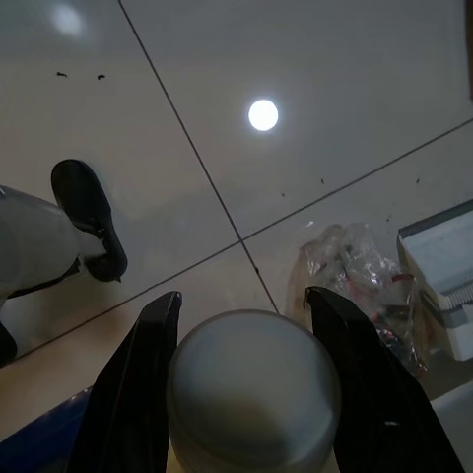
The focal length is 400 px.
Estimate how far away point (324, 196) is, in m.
0.58
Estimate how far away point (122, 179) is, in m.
0.58
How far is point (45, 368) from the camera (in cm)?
59.9
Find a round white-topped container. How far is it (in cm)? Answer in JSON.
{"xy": [252, 389], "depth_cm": 7.8}
